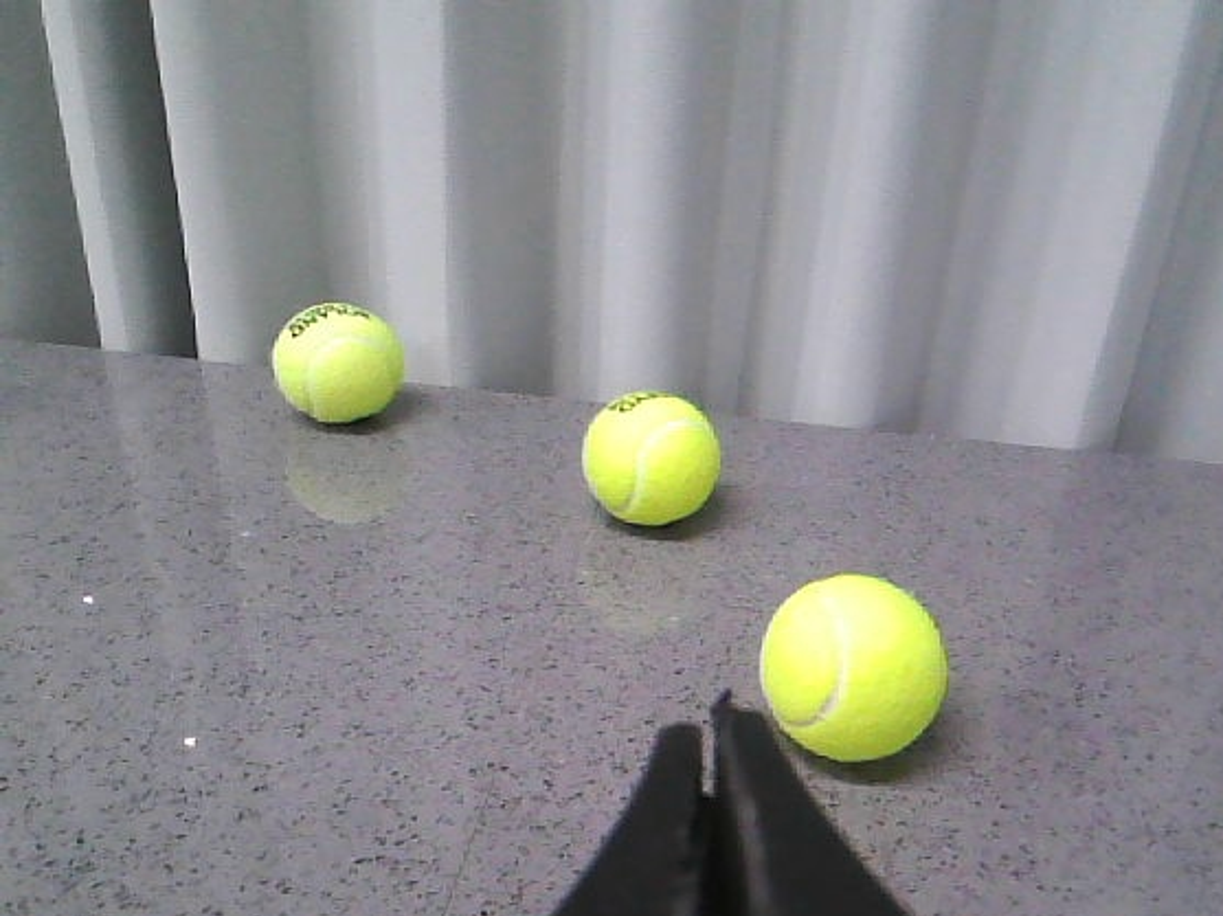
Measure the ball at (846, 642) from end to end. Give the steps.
True size ≈ 6.5 cm
Edges: (830, 577), (876, 758)
Size in pixels = √((876 - 830)² + (758 - 577)²) = 187 px
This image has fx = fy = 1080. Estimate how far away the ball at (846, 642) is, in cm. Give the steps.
Distance = focal length · true size / size in pixels = 1080 · 6.5 / 187 = 37.5 cm
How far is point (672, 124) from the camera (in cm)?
60.8
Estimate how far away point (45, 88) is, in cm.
65.2
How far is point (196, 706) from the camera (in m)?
0.399
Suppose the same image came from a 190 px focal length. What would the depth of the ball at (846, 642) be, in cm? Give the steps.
Distance = focal length · true size / size in pixels = 190 · 6.5 / 187 = 6.6 cm
